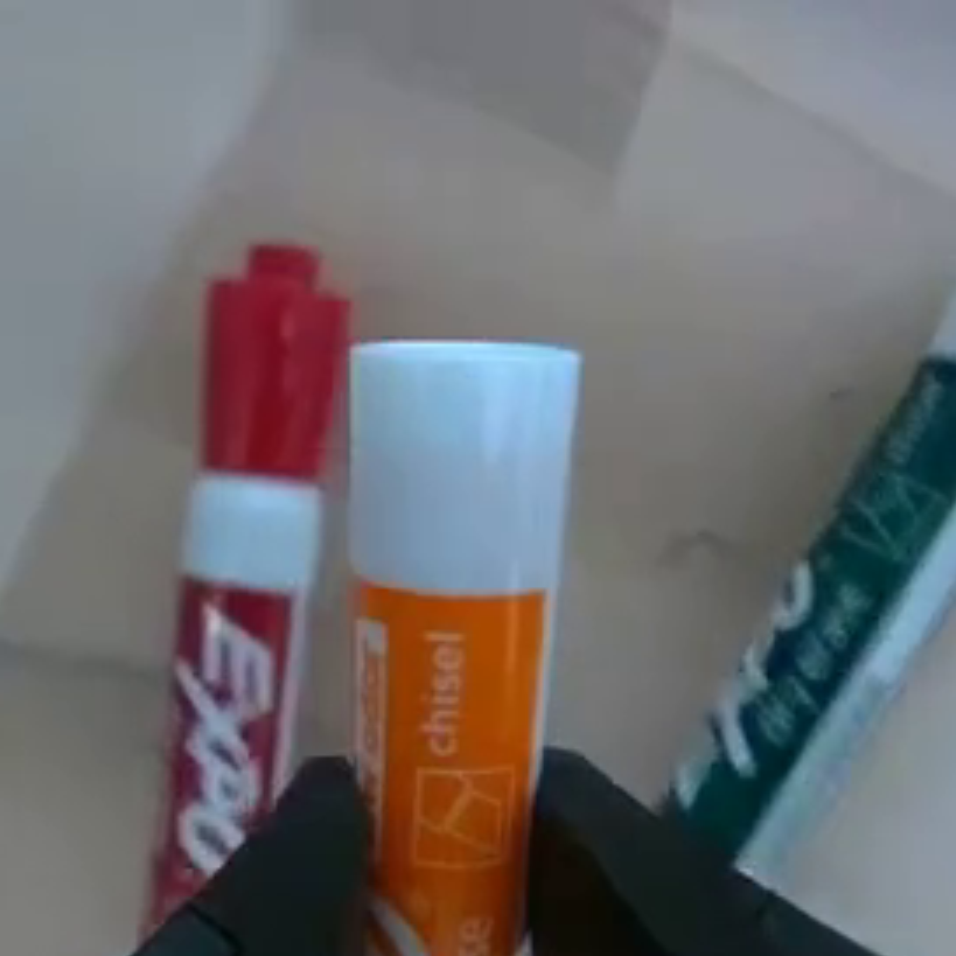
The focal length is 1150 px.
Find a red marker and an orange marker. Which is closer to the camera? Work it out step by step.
Red marker: pixel (271, 316), depth: about 14.0 cm
Orange marker: pixel (467, 404), depth: about 8.7 cm
Depths: 8.7 < 14.0
Closer: orange marker
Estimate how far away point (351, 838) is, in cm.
8.8
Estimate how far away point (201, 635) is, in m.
0.144
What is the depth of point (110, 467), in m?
0.159
